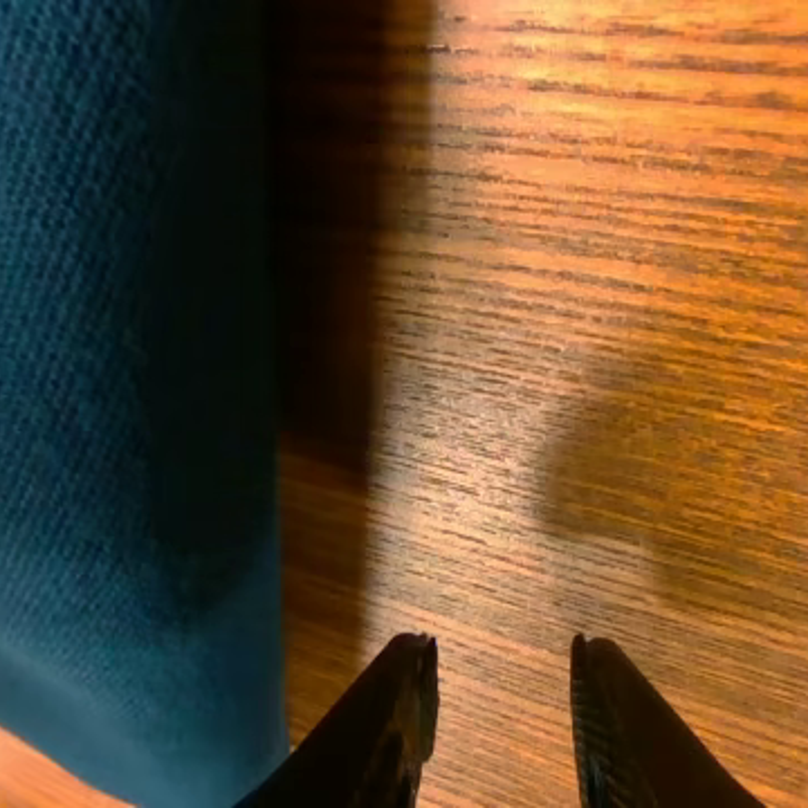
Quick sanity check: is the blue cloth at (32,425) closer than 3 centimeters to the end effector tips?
No

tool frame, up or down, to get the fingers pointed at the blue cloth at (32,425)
Up

